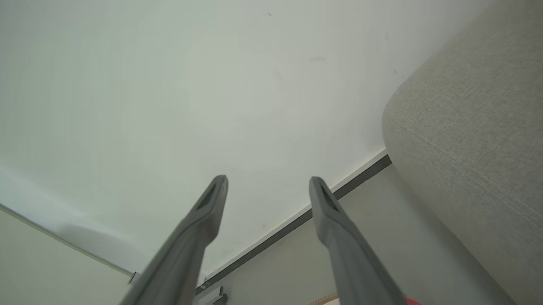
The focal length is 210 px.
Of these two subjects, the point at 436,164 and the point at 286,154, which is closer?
the point at 436,164

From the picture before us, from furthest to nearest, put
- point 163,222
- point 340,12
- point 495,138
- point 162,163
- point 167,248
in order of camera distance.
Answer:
point 163,222, point 162,163, point 340,12, point 495,138, point 167,248

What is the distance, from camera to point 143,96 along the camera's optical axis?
23.30 inches

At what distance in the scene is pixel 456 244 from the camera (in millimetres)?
442

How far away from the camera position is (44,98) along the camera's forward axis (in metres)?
0.58

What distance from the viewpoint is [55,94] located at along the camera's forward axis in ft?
1.90

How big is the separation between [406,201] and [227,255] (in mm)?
771

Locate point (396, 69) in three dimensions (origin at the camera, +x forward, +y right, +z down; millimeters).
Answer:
(560, 343, -274)

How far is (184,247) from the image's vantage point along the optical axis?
70 millimetres

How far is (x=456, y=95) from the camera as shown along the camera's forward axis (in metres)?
0.25

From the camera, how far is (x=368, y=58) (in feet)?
1.79

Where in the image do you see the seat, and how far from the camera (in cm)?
[466, 127], 22.6 cm

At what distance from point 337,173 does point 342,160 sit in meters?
0.05

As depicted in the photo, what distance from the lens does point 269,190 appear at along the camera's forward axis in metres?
0.77

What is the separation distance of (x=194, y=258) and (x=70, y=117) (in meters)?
0.83

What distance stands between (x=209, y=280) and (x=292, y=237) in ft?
1.71

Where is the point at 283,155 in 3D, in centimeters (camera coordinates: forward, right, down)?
(69.7, 3.9, -4.7)

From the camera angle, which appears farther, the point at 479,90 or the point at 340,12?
the point at 340,12
